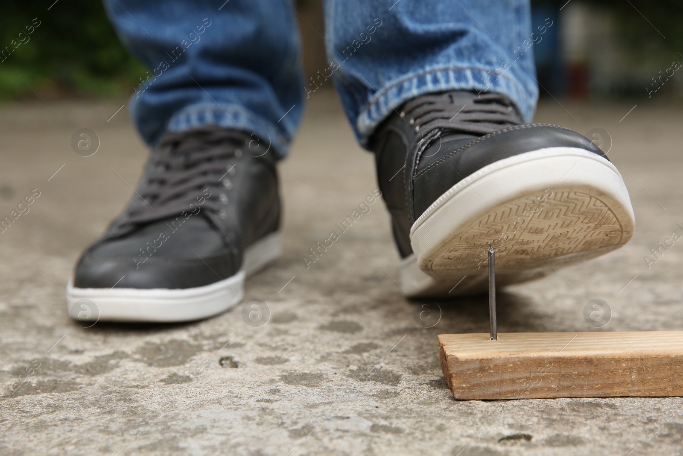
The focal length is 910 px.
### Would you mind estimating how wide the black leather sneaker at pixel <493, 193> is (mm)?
Approximately 109 millimetres

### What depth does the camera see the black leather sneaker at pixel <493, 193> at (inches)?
Approximately 19.1 inches

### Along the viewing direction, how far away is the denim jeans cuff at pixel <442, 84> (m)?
Approximately 0.580 metres

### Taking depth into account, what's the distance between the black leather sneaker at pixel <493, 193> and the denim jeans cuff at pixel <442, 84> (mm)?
Approximately 121 millimetres

